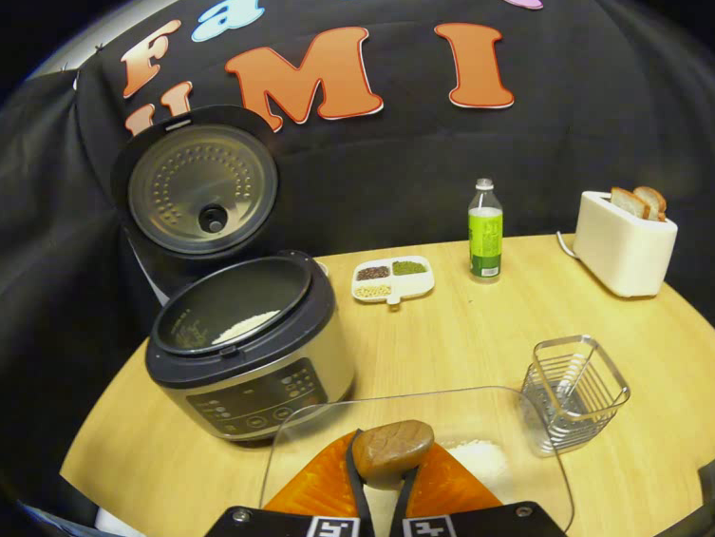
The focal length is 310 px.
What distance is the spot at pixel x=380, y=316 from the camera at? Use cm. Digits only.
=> 49.9
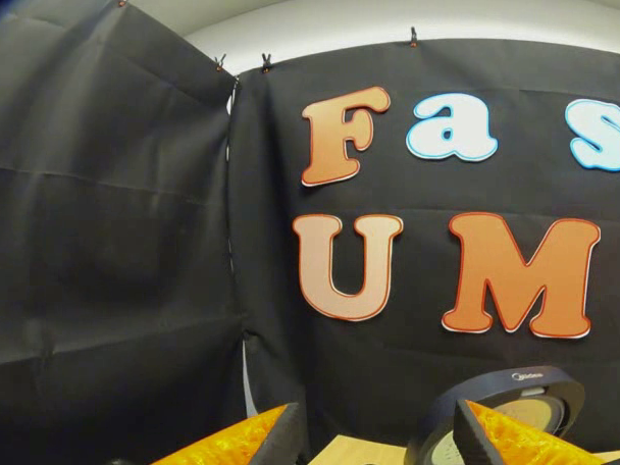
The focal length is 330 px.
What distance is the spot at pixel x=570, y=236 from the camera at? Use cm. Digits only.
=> 57.4
